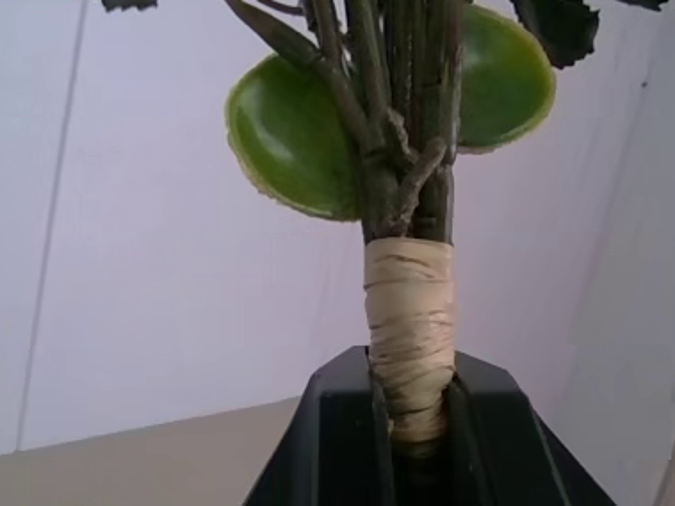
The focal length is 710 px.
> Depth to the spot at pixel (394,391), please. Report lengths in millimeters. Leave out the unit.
84
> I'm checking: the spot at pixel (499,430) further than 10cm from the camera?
No.
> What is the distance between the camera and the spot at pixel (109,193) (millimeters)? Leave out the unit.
603
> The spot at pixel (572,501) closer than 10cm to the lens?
Yes.
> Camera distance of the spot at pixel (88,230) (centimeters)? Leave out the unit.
59.3
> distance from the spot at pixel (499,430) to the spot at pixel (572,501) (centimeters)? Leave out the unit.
1.1
